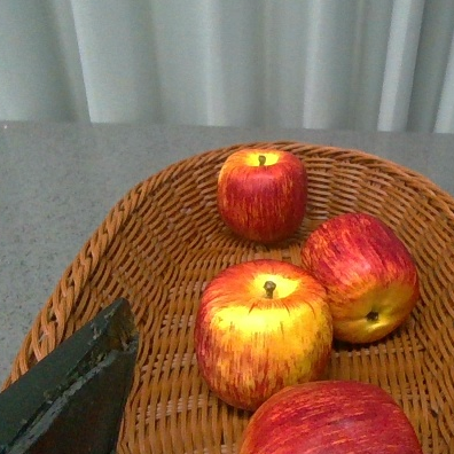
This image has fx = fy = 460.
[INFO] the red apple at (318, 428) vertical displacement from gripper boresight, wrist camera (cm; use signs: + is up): -7.4
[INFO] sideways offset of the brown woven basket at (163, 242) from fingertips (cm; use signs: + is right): -9.0
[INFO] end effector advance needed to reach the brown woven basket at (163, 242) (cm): 19.8
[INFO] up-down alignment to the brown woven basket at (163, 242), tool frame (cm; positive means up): -11.8
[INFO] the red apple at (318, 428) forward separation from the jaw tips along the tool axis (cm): 2.0
